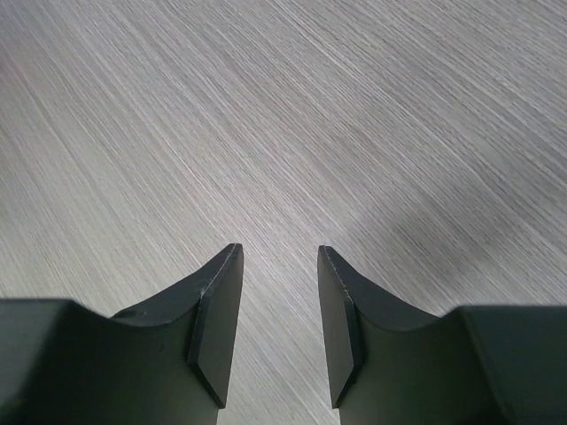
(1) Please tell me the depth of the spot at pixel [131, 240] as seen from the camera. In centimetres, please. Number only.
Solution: 35.1
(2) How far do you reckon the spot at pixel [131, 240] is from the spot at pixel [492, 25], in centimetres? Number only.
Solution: 35.8
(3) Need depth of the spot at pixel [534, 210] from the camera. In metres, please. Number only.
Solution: 0.227
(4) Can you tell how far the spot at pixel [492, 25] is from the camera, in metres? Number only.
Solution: 0.240
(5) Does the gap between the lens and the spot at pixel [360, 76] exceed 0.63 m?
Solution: no
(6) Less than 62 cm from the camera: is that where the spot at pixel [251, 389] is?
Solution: yes
